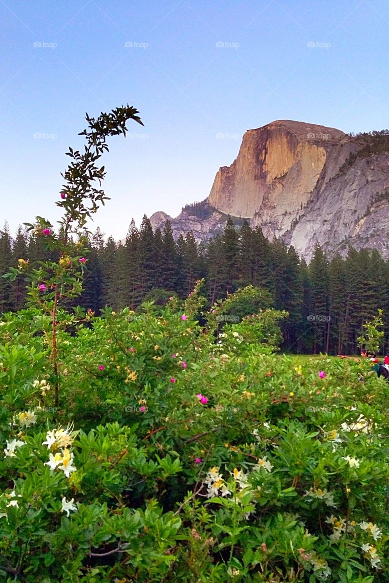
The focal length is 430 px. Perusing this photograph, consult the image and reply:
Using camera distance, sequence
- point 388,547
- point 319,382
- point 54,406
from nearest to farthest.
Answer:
point 388,547
point 54,406
point 319,382

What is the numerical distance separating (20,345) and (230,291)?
42.1 m

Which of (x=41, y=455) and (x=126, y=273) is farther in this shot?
(x=126, y=273)

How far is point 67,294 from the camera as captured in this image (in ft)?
7.93

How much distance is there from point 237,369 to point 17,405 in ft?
4.83

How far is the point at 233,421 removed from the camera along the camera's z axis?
7.15ft

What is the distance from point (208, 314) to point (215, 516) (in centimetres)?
489

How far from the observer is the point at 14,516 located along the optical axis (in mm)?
1330

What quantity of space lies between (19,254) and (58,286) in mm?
41080

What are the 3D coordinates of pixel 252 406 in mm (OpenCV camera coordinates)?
(297, 588, 2174)

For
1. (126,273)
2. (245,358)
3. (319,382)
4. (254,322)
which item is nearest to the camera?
(319,382)

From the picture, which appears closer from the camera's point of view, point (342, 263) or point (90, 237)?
point (90, 237)

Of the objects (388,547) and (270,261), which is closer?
(388,547)

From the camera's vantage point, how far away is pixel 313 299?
49500mm

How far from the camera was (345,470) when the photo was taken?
177 centimetres

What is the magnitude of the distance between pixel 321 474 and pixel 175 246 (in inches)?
1786

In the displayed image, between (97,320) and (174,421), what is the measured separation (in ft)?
9.87

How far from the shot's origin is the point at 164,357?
2396 mm

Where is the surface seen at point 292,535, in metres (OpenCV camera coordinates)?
(0.37, 0.92, 1.61)

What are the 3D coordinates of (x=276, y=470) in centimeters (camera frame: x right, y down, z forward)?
(35, 76, 181)

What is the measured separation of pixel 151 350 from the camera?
244cm

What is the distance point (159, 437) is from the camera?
6.85 ft

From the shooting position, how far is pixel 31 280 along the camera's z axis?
2.53 metres
